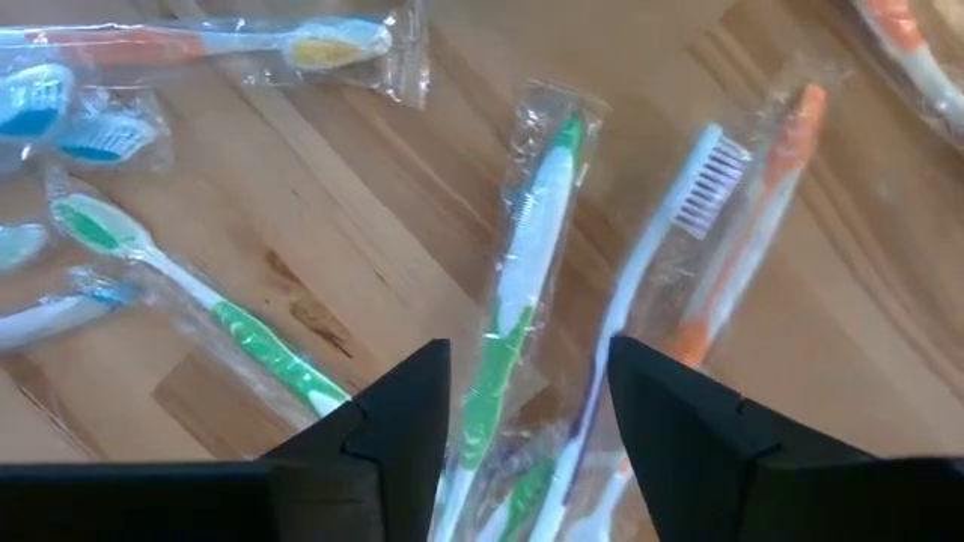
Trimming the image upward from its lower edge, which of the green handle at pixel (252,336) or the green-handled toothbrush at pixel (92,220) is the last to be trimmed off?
The green-handled toothbrush
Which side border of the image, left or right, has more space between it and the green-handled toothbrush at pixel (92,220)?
Right
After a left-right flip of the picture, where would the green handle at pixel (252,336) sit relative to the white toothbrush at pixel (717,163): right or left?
Right
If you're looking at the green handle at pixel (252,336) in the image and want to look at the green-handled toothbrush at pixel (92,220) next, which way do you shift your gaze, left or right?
Left
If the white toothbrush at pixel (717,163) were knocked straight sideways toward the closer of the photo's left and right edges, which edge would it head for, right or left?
Right
